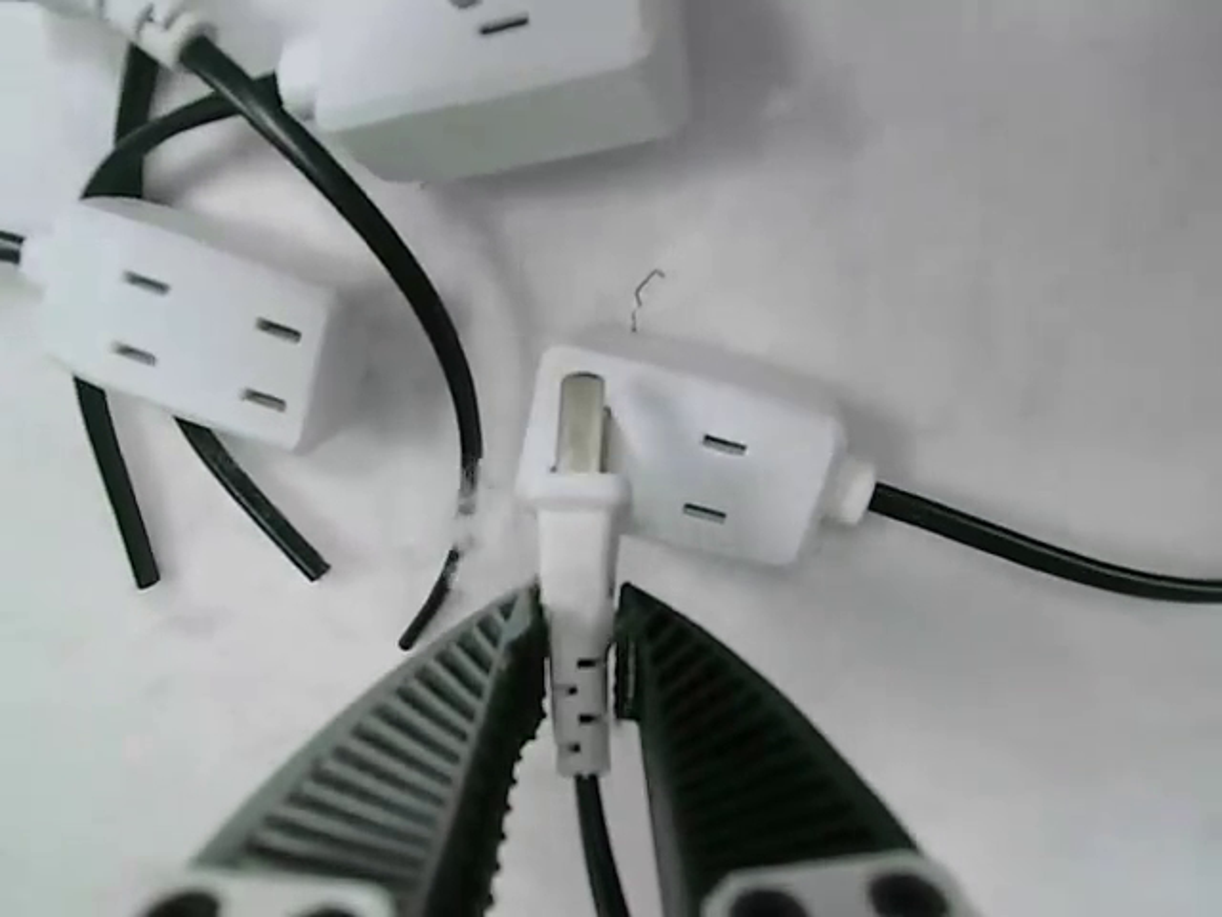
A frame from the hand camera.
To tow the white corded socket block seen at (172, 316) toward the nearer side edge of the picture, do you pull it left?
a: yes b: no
a: yes
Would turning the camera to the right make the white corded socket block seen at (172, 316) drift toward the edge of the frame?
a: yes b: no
a: yes
